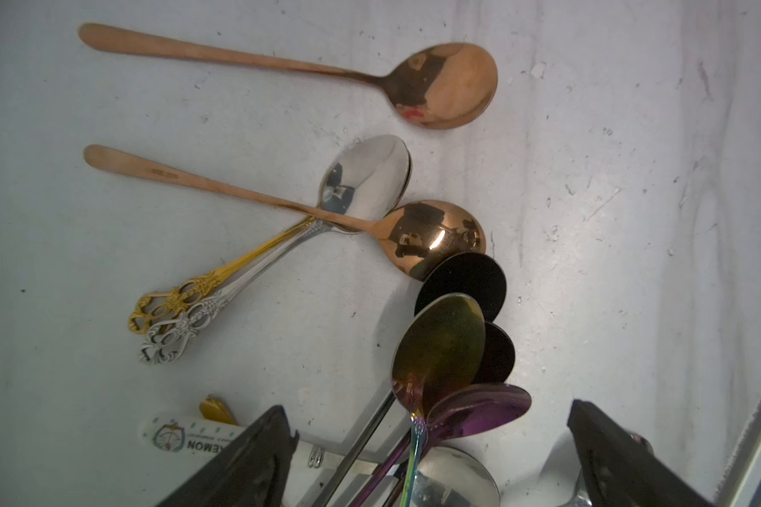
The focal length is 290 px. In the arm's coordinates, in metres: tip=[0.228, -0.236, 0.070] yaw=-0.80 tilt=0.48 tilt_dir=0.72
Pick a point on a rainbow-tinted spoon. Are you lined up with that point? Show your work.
Rainbow-tinted spoon: pixel (439, 346)
Going straight down, the gripper lands at: (421, 375)
Offset right in the image ≈ 0.008 m
Offset up in the image ≈ 0.012 m
Image right, in the arm's axes = (cos(yaw), sin(yaw)) = (cos(-0.80), sin(-0.80)) = (0.697, -0.717)
Image up, in the arm's axes = (-sin(yaw), cos(yaw)) = (0.717, 0.697)
Move = offset right * image right + offset up * image up = 0.008 * (0.697, -0.717) + 0.012 * (0.717, 0.697) = (0.014, 0.003) m
New position = tip + move = (0.228, -0.236) + (0.014, 0.003) = (0.242, -0.233) m
Distance to move = sqrt(0.014^2 + 0.003^2) = 0.014 m
Lined up (within 0.02 m)? 0.014 < 0.02, so yes
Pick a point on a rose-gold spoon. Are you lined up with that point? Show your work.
Rose-gold spoon: pixel (287, 63)
Going straight down, the gripper lands at: (421, 375)
Offset right in the image ≈ -0.066 m
Offset up in the image ≈ 0.139 m
Image right, in the arm's axes = (cos(yaw), sin(yaw)) = (cos(-0.80), sin(-0.80)) = (0.697, -0.717)
Image up, in the arm's axes = (-sin(yaw), cos(yaw)) = (0.717, 0.697)
Move = offset right * image right + offset up * image up = -0.066 * (0.697, -0.717) + 0.139 * (0.717, 0.697) = (0.054, 0.144) m
New position = tip + move = (0.228, -0.236) + (0.054, 0.144) = (0.282, -0.092) m
Distance to move = sqrt(0.054^2 + 0.144^2) = 0.154 m
Lined up (within 0.02 m)? 0.154 >= 0.02, so no
